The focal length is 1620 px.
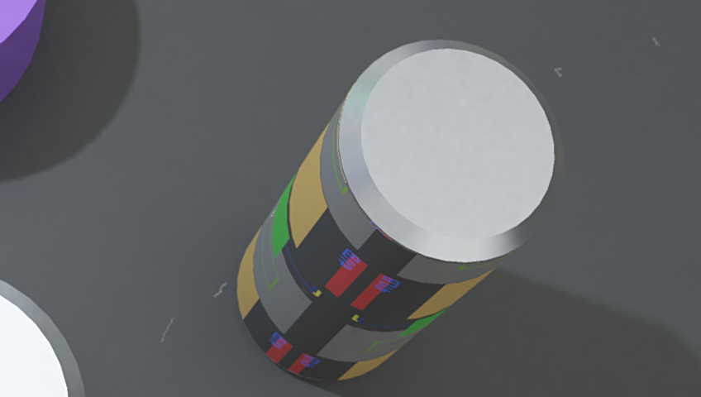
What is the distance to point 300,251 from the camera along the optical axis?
40.0cm

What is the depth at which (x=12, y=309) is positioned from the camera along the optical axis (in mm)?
335

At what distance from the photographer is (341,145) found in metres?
0.356

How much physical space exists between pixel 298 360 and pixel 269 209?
54 mm

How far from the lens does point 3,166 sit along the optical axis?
18.54 inches

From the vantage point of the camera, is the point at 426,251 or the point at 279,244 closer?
the point at 426,251

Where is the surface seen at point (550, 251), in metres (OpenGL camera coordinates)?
(0.062, -0.016, -0.505)

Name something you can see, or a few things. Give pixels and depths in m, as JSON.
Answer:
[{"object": "can", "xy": [400, 208], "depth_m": 0.351}]

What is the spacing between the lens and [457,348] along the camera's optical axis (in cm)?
48.8

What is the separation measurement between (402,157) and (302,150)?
0.471 feet

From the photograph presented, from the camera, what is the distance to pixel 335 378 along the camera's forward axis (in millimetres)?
467

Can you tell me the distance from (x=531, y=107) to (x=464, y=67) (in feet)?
0.058

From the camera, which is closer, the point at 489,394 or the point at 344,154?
the point at 344,154

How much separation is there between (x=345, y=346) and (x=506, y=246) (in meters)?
0.087

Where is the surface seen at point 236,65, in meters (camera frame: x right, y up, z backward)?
(-0.035, 0.041, -0.499)

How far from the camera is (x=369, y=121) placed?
13.99 inches

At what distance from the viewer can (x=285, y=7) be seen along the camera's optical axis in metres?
0.509

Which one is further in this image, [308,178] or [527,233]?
[308,178]
